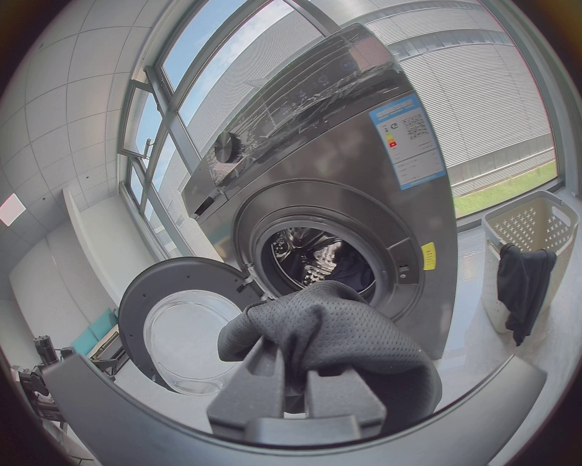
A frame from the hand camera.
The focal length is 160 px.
camera distance: the spot at pixel (352, 274) less than the spot at pixel (203, 319)? (yes/no)
=> No.
Give the depth of the spot at pixel (313, 174) relative to the camera. Measure in cm. Digits only.
=> 22.7
Determine whether the spot at pixel (363, 289) is located at a distance greater than 65 cm from the camera. (yes/no)
=> No.
Quick one: depth of the spot at pixel (228, 231) in cm? Digits only.
=> 39.4
How long would a straight line from the spot at pixel (215, 192) to the spot at pixel (173, 328) be in cm? Digits only.
=> 36.4
